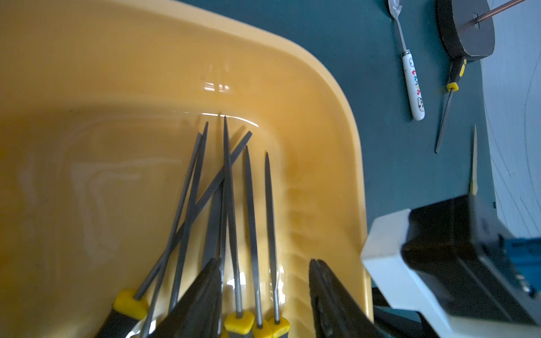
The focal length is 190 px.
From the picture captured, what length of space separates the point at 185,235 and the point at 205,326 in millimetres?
51

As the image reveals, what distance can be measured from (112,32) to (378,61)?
0.257 metres

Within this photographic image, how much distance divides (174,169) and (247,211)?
0.177 ft

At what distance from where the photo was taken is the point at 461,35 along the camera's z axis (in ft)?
0.983

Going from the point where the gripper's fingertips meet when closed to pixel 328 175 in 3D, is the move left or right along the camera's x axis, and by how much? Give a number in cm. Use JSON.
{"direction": "right", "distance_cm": 3.7}

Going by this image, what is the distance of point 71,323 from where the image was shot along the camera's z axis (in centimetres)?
9.0

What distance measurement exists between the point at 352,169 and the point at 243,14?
0.446ft

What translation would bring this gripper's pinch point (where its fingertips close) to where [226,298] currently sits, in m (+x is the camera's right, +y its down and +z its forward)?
(-0.028, 0.031, 0.028)

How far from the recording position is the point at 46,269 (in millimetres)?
87

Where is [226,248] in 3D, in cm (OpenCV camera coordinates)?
(-2.8, 5.2, 12.6)

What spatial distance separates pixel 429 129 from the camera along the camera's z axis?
277mm

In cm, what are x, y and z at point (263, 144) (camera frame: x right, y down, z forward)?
(-0.4, -1.4, 14.3)

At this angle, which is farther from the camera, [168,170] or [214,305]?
[168,170]

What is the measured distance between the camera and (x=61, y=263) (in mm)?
89

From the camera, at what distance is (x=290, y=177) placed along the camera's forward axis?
0.471ft

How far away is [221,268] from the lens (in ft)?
0.404

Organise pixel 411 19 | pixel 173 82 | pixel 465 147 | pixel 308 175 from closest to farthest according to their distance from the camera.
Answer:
1. pixel 173 82
2. pixel 308 175
3. pixel 411 19
4. pixel 465 147

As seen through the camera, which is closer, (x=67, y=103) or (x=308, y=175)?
(x=67, y=103)

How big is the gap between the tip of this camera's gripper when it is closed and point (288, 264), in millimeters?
54

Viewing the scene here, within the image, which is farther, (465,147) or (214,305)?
(465,147)

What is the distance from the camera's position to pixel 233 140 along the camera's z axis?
0.132 m

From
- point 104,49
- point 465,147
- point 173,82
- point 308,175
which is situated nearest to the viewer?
point 104,49

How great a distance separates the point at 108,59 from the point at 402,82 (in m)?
0.304

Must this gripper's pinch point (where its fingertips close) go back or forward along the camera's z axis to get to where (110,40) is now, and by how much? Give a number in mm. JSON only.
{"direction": "back", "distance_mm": 26}

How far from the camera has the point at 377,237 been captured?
0.099 m

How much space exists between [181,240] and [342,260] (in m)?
0.095

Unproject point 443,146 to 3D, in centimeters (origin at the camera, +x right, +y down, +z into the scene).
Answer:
(27.3, -2.7, 29.5)
